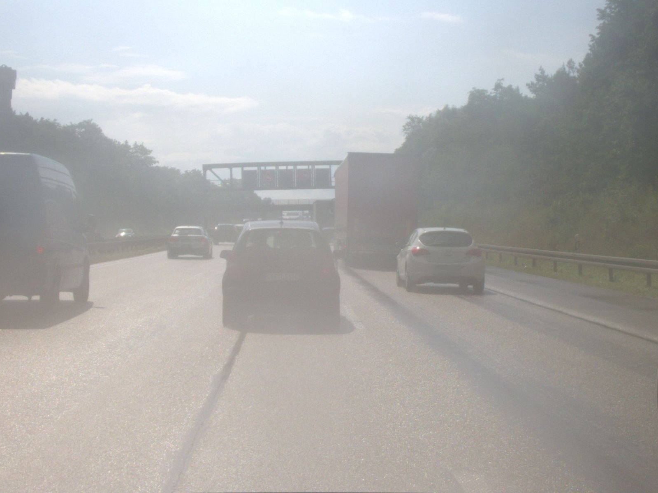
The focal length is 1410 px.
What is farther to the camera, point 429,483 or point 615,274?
point 615,274

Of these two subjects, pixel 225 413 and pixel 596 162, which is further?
pixel 596 162

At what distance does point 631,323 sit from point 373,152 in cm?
2848

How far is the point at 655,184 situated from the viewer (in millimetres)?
58460

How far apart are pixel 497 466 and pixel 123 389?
4.91 meters

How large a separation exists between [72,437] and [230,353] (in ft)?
21.3

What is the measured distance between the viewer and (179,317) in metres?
22.7

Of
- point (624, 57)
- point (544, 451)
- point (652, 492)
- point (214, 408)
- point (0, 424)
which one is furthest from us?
point (624, 57)

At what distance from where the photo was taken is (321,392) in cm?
1275

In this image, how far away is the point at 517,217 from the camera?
80.2 meters

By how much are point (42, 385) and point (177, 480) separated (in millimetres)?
5220

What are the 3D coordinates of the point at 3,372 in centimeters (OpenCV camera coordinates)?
(-332, 128, 1433)

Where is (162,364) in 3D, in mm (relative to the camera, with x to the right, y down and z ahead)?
(-1804, 1268, 15208)

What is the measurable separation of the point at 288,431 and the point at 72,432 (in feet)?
5.13

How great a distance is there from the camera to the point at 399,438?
33.2ft

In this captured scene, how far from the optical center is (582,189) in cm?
6613

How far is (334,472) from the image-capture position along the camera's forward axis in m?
8.62

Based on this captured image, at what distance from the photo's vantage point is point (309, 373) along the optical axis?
1448cm

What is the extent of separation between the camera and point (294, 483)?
8282 millimetres

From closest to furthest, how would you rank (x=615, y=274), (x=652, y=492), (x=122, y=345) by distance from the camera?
1. (x=652, y=492)
2. (x=122, y=345)
3. (x=615, y=274)

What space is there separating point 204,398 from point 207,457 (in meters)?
3.29

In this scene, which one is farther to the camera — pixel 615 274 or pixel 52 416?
pixel 615 274

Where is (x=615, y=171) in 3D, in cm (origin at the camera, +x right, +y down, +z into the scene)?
(1348, -353, 6661)
